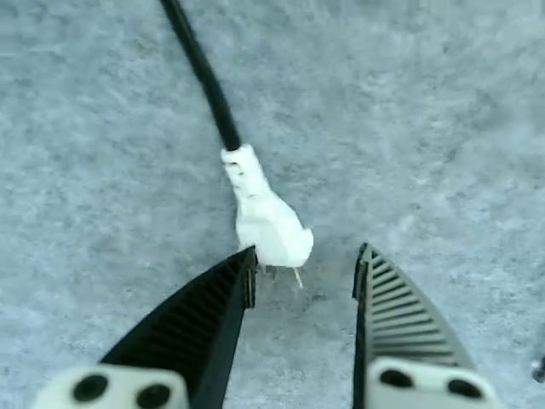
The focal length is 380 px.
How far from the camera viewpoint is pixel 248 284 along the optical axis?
12.5 cm

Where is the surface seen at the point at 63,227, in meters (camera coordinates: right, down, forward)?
(-0.075, 0.008, 0.138)

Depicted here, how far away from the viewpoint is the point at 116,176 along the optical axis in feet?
0.40

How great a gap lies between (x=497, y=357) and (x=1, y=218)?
0.21 m

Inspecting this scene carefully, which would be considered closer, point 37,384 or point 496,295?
point 496,295

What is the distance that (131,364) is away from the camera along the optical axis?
0.08 meters

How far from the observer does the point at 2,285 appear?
0.16m

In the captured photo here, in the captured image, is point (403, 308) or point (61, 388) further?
point (403, 308)

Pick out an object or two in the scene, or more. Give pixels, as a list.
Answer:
- plug [268,226]

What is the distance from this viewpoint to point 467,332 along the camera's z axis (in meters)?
0.16

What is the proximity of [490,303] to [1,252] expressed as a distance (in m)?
0.19

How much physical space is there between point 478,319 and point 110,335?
6.27 inches

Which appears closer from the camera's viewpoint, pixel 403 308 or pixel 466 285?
pixel 403 308

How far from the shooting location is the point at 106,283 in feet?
0.51

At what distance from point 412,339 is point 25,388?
228 millimetres

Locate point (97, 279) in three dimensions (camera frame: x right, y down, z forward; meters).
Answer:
(-0.070, 0.029, 0.154)

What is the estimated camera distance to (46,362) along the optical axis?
0.651ft

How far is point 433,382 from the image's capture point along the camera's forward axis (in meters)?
0.07
